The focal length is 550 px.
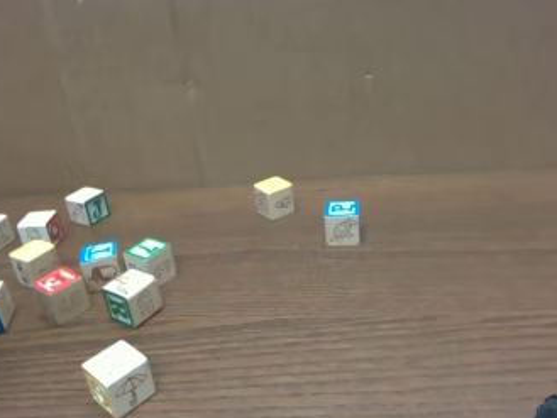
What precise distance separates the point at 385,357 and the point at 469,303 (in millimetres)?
86

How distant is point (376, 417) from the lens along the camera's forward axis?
1.030 feet

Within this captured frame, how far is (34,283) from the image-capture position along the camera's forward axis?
42.9 cm

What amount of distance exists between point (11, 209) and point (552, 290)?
0.58 metres

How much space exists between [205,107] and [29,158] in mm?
238

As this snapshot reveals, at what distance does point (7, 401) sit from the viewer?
0.36 metres

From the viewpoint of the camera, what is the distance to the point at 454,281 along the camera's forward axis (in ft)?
1.39

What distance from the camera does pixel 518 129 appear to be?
0.59m

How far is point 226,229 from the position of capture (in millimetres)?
545

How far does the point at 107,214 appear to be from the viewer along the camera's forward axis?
23.58 inches

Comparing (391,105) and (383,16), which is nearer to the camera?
(383,16)

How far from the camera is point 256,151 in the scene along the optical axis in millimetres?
629

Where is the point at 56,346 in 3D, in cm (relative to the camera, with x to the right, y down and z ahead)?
(-16.6, 10.2, 40.4)

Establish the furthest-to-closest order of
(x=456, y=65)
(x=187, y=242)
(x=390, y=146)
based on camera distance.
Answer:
(x=390, y=146), (x=456, y=65), (x=187, y=242)

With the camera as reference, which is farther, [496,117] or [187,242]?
[496,117]

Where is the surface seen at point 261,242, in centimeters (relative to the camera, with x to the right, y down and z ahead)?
(-1.6, 3.2, 51.2)

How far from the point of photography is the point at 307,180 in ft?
2.06

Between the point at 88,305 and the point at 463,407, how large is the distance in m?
0.29

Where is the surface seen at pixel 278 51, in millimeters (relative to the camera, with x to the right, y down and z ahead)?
(0, -164, 578)

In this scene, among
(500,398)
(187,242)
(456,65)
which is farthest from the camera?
(456,65)

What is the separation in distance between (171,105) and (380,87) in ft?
0.75

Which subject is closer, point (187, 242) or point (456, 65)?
point (187, 242)

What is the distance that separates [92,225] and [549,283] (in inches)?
17.28
